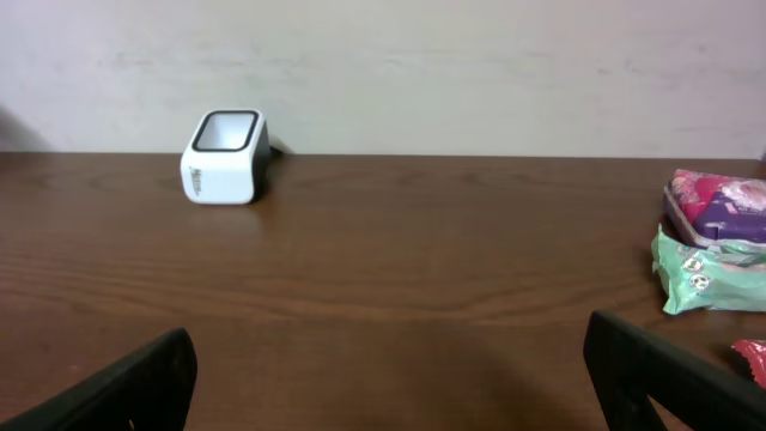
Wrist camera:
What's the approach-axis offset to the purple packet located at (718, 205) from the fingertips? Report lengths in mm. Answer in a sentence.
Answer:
That'd be 268 mm.
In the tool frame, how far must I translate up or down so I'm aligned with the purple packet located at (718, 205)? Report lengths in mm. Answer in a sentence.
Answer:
Move 74 mm down.
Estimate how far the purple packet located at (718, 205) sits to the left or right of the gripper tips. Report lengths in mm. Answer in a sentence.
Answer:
It's 322 mm right.
